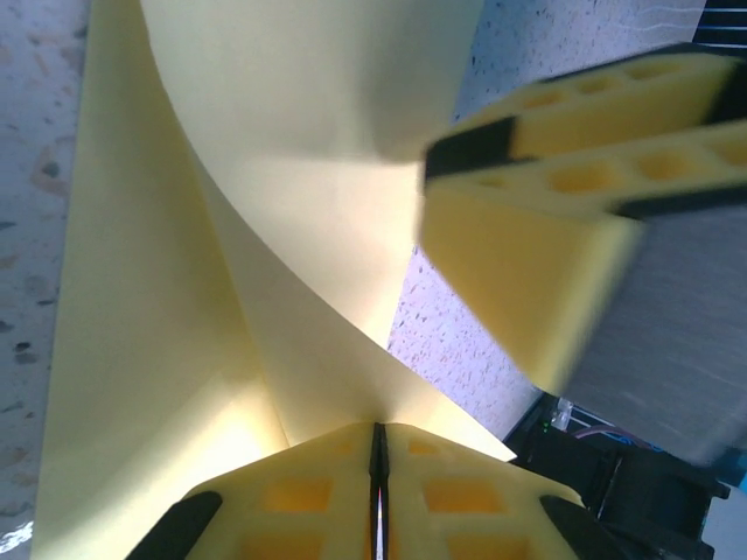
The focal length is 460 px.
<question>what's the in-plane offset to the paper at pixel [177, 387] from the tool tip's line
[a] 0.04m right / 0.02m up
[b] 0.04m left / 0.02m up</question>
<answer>b</answer>
